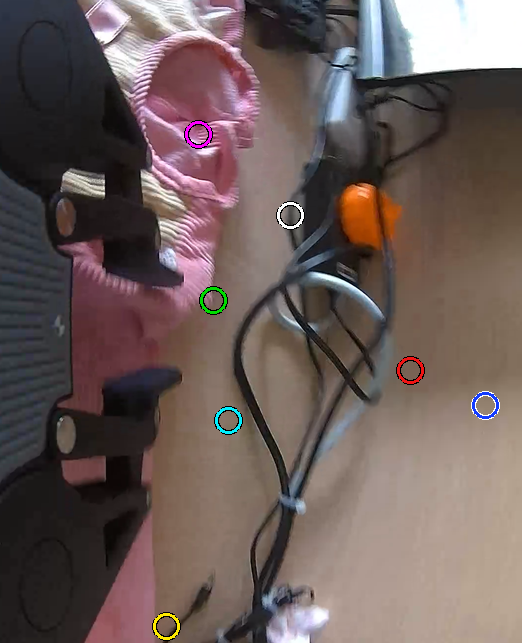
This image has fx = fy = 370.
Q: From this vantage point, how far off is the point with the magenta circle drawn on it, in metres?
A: 0.202 m
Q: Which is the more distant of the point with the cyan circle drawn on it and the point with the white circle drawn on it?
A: the point with the white circle drawn on it
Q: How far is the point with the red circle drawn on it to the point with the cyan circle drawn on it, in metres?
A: 0.146 m
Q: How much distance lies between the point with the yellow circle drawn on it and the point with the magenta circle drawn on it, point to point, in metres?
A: 0.320 m
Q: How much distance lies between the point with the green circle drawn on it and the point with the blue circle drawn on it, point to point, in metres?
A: 0.205 m
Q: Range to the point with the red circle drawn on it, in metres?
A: 0.273 m
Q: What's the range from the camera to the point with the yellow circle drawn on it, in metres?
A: 0.180 m
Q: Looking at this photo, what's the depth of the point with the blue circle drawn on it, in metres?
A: 0.227 m
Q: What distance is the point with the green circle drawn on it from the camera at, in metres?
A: 0.232 m
